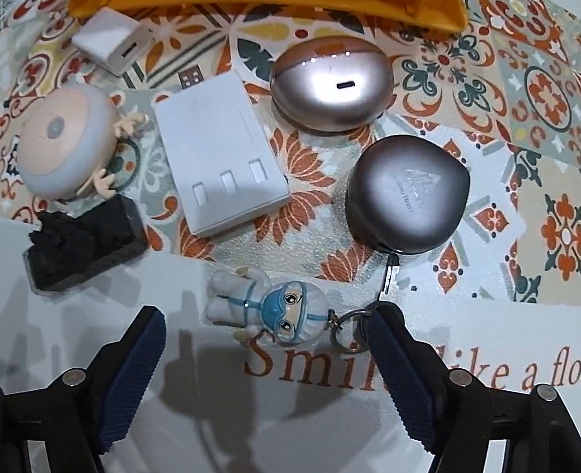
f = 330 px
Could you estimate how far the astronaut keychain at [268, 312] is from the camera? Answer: 0.129 m
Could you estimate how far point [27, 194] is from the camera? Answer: 0.163 m
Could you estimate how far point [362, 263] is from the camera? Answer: 0.155 m
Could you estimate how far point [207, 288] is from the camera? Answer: 0.154 m
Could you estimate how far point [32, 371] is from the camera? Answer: 0.146 m
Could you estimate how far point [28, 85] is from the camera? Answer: 0.176 m
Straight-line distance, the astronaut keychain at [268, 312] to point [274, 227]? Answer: 0.045 m
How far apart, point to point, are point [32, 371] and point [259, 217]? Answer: 0.172 m
